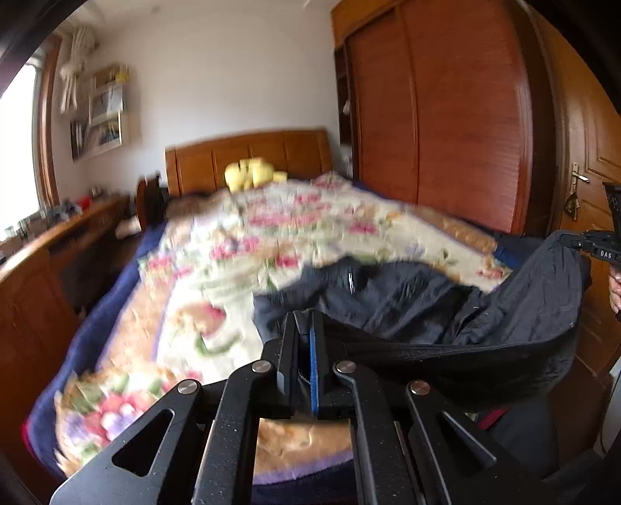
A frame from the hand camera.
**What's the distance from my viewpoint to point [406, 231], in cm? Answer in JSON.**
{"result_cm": 86.9}

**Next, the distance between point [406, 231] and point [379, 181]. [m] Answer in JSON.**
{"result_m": 0.846}

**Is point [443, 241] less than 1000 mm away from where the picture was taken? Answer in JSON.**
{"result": true}

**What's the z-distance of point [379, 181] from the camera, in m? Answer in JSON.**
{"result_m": 1.573}

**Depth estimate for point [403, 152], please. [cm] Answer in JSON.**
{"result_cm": 125.0}

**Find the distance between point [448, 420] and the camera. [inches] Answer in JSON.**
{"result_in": 1.9}

